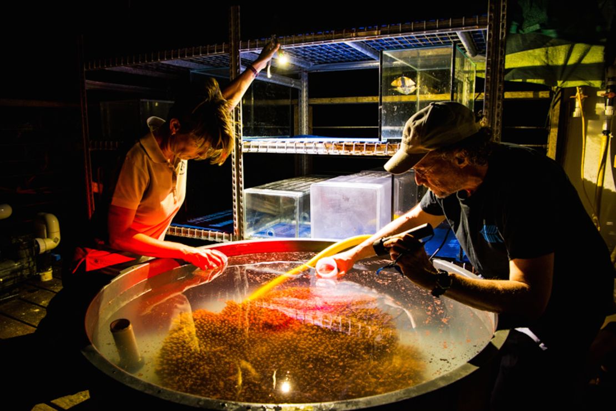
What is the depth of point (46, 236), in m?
3.951
